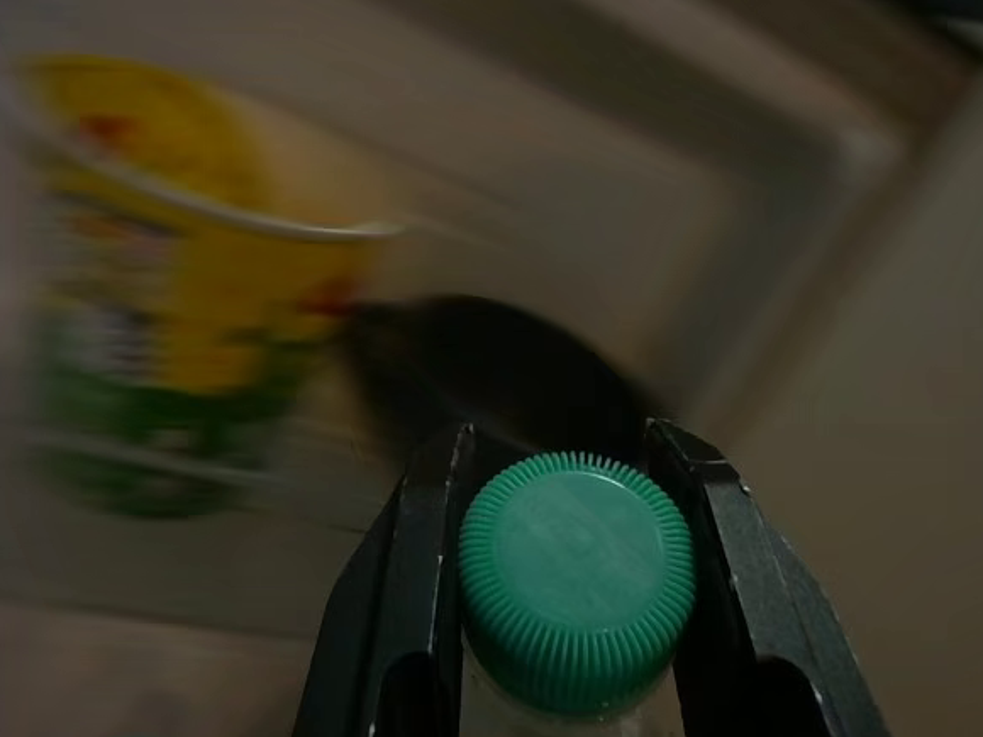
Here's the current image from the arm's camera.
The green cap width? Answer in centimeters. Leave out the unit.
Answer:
2.7
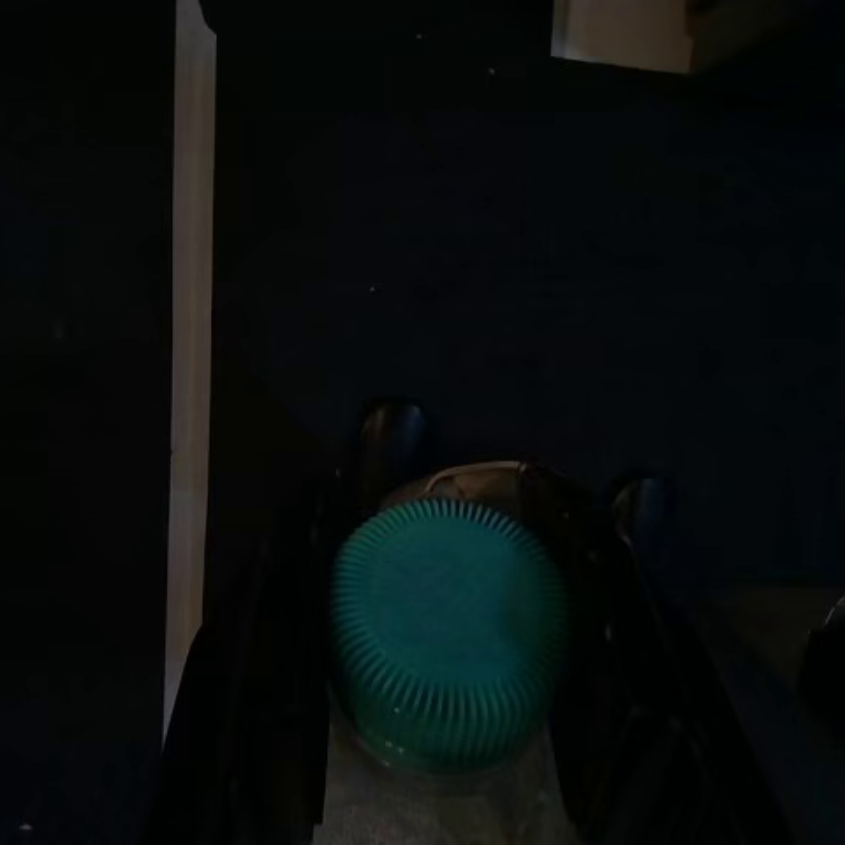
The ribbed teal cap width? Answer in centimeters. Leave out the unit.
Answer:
2.7
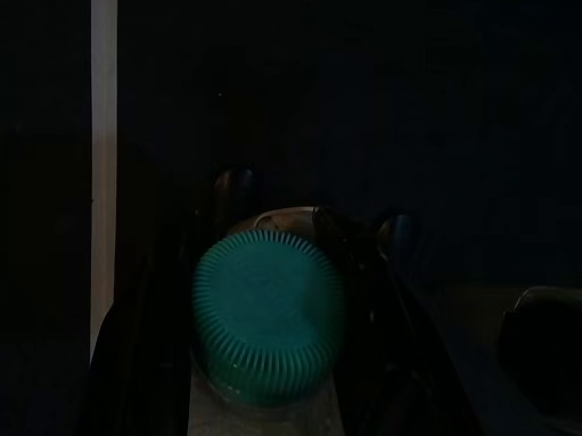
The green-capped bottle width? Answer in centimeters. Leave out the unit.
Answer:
2.7
